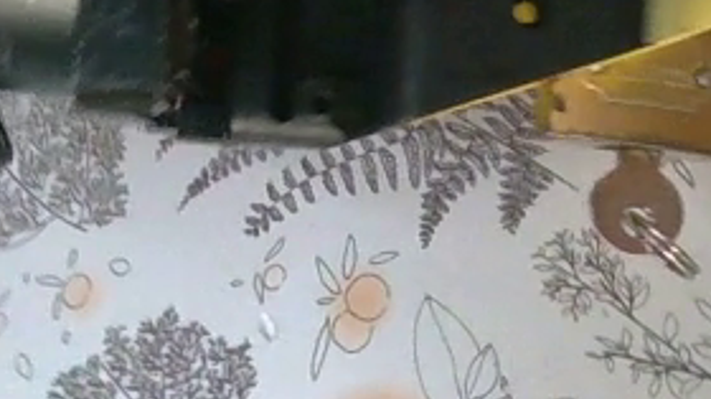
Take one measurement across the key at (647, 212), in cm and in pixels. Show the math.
True size ≈ 1.8 cm
Edges: (591, 221), (682, 208)
Apparent size = √((682 - 591)² + (221 - 208)²) = 92 px
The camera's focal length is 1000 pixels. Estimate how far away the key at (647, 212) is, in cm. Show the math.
Depth = focal length · true size / apparent size = 1000 · 1.8 / 92 = 19.6 cm
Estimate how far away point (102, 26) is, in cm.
10.5
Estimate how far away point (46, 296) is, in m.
0.257
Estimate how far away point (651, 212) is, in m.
0.197
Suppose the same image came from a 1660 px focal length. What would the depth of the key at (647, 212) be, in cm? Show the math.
Depth = focal length · true size / apparent size = 1660 · 1.8 / 92 = 32.5 cm
